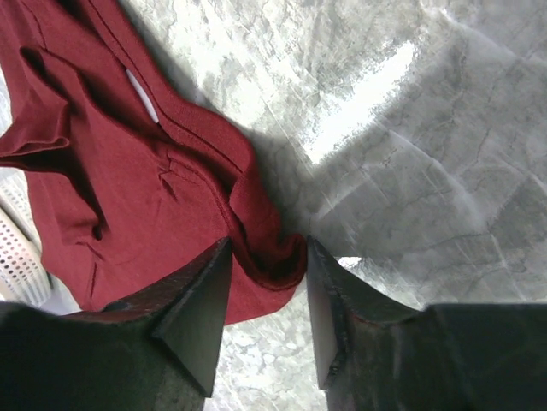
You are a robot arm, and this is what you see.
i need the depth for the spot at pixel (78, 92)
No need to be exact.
189 millimeters
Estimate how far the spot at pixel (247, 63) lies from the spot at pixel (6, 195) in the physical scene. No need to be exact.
620 millimeters
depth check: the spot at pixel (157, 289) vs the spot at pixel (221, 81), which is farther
the spot at pixel (221, 81)
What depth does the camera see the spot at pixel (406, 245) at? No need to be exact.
120 millimeters
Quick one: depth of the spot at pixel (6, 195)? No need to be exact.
553 millimeters
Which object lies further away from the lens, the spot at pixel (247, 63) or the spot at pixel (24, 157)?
the spot at pixel (24, 157)
